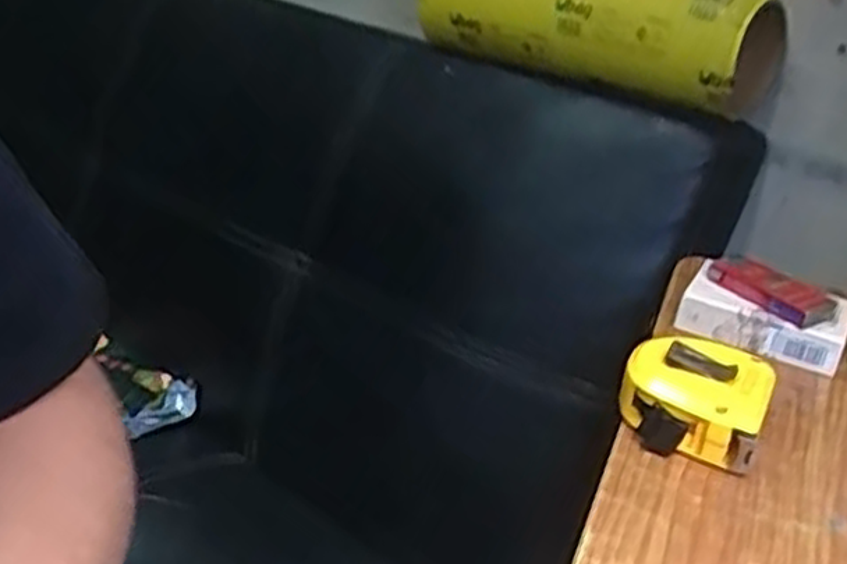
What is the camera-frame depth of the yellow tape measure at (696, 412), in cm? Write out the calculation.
Edges: (621, 381), (765, 420)
Physical size parallel to the image plane: about 7.1 cm
Size in the image = sqrt((765 - 621)^2 + (420 - 381)^2) = 149 px
Focal length: about 970 px
Depth = focal length * physical size / size in the image = 970 * 7.1 / 149 = 46.2 cm
